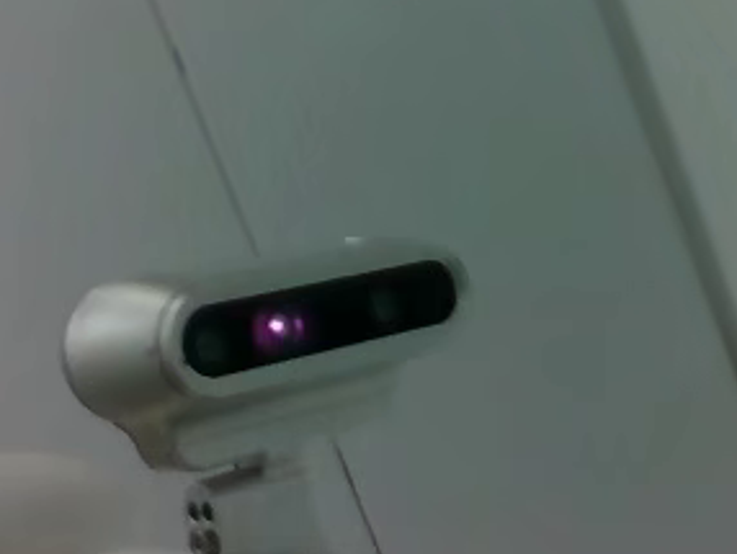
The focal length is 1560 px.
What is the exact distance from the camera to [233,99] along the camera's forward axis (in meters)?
1.30

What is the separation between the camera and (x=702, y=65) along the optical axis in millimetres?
1076

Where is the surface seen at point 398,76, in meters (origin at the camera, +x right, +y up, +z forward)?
(0.024, 0.167, 1.292)

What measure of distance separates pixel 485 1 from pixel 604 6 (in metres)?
0.10

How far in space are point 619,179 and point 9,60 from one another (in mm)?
513

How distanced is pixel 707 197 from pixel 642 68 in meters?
0.13

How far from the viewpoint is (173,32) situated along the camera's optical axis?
4.243 ft

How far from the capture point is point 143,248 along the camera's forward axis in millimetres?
1333

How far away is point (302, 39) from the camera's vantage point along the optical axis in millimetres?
1289

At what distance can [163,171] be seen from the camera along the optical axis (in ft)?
4.32

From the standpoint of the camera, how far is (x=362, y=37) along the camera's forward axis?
128.6 centimetres

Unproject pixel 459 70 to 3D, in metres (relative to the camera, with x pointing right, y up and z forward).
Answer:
(0.075, 0.172, 1.288)

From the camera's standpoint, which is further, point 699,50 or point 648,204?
point 648,204

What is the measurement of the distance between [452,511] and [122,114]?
1.447ft

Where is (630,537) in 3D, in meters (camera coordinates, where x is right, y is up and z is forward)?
(0.229, -0.229, 1.367)

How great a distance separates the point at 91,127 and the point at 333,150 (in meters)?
0.20

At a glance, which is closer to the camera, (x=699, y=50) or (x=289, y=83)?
(x=699, y=50)

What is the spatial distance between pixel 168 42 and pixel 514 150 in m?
0.30

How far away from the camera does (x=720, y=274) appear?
1.30 m

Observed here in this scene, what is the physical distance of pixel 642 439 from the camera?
1348 millimetres
